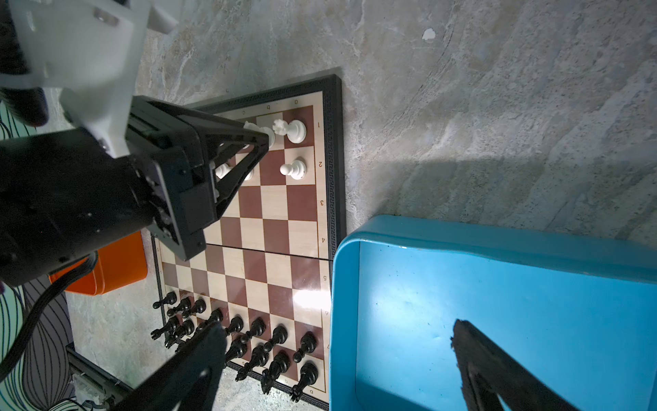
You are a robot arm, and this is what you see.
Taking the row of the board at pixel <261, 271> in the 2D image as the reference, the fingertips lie below it.
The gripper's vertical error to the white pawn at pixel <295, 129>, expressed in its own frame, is 5.2 centimeters up.
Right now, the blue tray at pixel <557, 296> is 15.4 centimeters from the gripper tips.
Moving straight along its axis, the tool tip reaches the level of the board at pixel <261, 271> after 12.3 centimeters.
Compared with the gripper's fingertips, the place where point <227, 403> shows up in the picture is lower.
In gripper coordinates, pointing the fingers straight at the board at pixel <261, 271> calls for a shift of 7.7 centimeters left and 8.1 centimeters down.
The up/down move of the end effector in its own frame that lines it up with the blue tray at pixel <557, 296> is 3.1 centimeters down.
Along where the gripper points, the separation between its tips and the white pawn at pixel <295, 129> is 13.8 centimeters.
